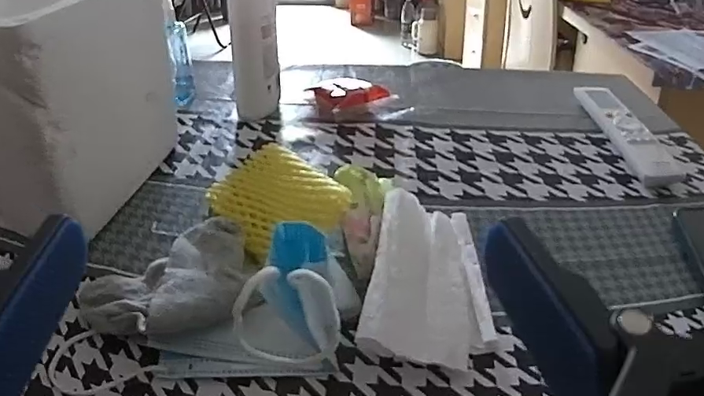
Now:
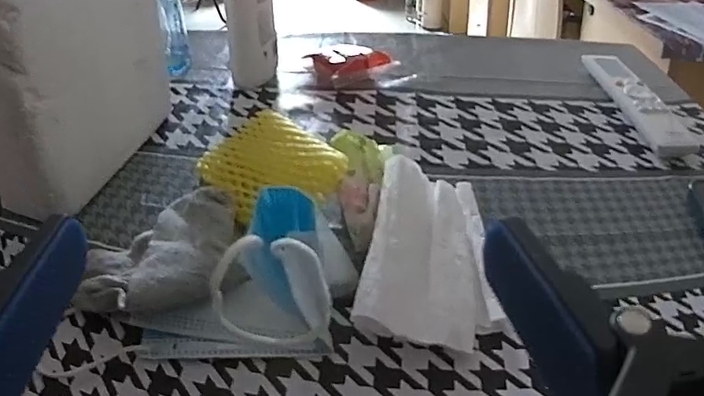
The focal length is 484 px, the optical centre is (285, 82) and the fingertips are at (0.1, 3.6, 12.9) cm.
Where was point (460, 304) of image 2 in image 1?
[456, 326]
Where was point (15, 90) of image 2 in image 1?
[36, 124]
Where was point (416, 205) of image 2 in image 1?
[415, 235]
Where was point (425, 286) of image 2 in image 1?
[423, 311]
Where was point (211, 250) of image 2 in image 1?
[223, 277]
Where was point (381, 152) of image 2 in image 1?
[381, 185]
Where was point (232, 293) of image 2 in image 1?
[246, 317]
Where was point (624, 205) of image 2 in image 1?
[611, 233]
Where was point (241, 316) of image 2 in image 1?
[255, 339]
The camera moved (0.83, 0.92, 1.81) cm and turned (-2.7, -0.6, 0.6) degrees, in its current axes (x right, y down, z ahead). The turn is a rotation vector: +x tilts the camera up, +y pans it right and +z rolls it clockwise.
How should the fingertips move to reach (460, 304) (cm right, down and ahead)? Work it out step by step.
Match in image 1: (456, 326)
Lens distortion: too large to triangulate
Depth by eye ≈ 20.3 cm
Right of the camera ≈ 8.4 cm
Down from the camera ≈ 10.6 cm
Offset = (right, down, depth) - fingertips = (8.4, 10.6, 20.3) - (0.1, 3.6, 12.9) = (8.3, 7.0, 7.4) cm
If I closed now, would that point be between the fingertips? no
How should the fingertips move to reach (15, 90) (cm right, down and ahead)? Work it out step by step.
Match in image 1: (36, 124)
Lens distortion: too large to triangulate
Depth by eye ≈ 24.2 cm
Right of the camera ≈ -15.2 cm
Down from the camera ≈ 0.5 cm
Offset = (right, down, depth) - fingertips = (-15.2, 0.5, 24.2) - (0.1, 3.6, 12.9) = (-15.3, -3.1, 11.3) cm
If I closed now, would that point be between the fingertips? no
